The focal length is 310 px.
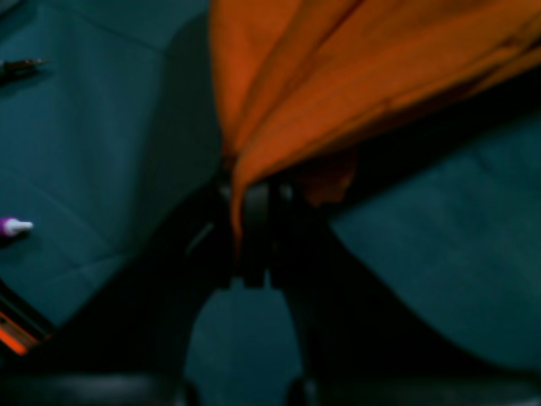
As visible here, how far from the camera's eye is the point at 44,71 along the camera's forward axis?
0.795 feet

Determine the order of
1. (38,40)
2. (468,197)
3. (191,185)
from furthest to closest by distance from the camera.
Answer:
(38,40) > (191,185) > (468,197)

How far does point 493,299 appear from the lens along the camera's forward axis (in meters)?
0.162

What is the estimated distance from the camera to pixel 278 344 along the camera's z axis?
0.598 feet

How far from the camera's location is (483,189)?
0.167 metres

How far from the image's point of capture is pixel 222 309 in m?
0.192

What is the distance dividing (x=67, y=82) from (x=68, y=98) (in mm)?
13

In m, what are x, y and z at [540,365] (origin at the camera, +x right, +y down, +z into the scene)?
(0.132, 0.079, 0.155)

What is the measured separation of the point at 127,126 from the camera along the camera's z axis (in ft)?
0.719

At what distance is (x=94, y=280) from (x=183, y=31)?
0.627 ft

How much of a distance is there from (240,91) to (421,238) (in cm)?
12.3

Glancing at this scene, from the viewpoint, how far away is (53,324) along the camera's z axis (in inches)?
8.57

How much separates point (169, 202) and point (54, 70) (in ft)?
0.512

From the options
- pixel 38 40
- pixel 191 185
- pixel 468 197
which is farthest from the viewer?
pixel 38 40

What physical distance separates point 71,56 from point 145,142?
4.15 inches

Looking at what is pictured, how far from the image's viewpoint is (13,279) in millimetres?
229

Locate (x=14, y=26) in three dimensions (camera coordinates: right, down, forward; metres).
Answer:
(-0.226, -0.156, 0.255)

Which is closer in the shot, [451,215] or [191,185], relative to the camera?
[451,215]

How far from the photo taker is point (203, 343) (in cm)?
19.3

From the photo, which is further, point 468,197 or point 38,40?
point 38,40

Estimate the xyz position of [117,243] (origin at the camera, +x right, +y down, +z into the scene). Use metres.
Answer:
(-0.110, 0.029, 0.212)

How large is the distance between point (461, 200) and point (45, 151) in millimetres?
292

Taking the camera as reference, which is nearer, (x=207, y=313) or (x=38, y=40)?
(x=207, y=313)
